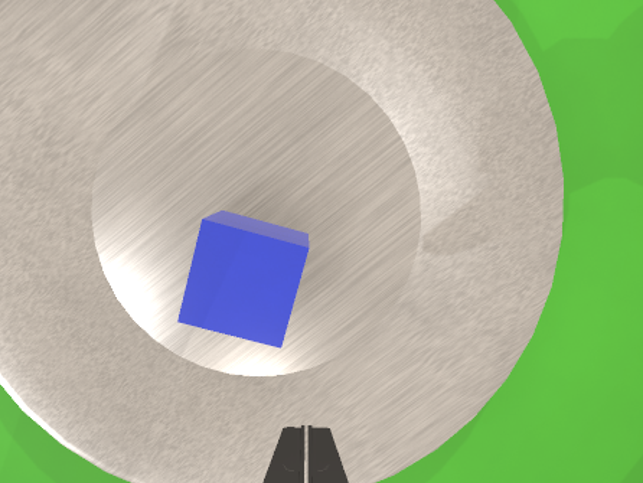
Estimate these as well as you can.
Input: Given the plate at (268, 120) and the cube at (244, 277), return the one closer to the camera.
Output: the cube
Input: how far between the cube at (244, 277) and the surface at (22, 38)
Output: 12.0 centimetres
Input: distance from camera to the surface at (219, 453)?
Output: 19.4 centimetres
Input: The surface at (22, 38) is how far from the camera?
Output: 16.4 centimetres
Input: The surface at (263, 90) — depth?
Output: 18.3 centimetres
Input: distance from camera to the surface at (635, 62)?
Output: 19.1 centimetres
